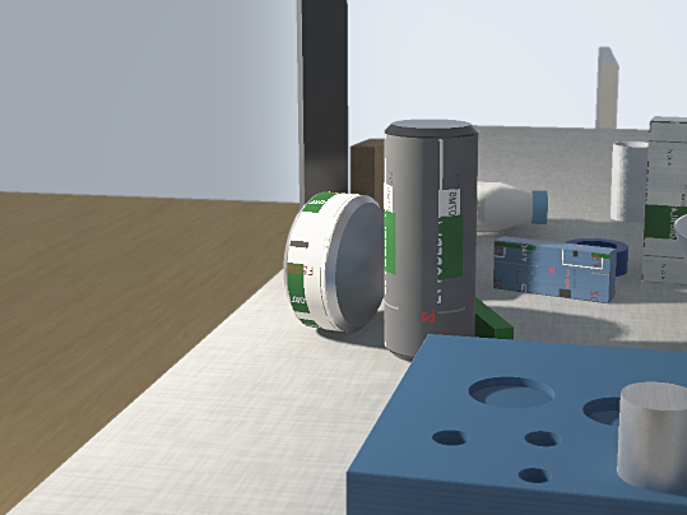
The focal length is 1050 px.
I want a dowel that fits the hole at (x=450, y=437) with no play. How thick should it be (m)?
Approximately 0.016 m

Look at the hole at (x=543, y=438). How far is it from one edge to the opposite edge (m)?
Approximately 0.016 m

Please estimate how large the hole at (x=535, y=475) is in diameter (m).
Approximately 0.013 m

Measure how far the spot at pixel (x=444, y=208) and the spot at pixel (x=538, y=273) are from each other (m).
Approximately 0.179 m

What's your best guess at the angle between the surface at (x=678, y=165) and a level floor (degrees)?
Approximately 90°

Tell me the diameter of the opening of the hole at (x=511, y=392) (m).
Approximately 0.040 m

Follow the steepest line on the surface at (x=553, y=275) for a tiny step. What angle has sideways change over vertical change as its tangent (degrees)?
Approximately 0°

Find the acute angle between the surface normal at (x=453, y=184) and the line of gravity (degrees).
Approximately 90°

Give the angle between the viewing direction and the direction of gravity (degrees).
Approximately 76°

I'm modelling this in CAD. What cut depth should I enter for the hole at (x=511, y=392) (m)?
Approximately 0.004 m

